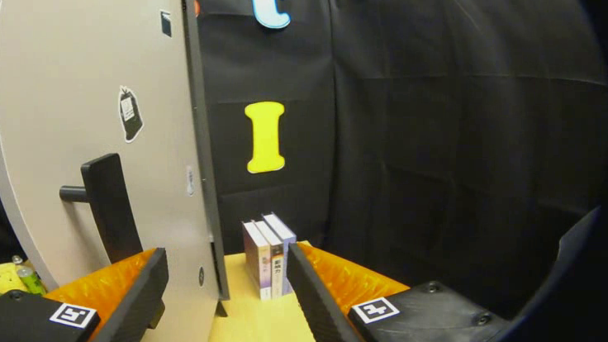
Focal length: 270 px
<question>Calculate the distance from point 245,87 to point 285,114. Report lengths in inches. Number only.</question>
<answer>6.8</answer>
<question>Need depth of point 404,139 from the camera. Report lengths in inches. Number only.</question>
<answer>30.6</answer>
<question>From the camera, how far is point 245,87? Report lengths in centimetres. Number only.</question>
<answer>82.2</answer>
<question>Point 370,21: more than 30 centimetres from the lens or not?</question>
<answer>yes</answer>
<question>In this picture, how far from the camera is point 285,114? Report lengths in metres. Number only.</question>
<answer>0.901</answer>
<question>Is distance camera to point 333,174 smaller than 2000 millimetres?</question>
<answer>yes</answer>
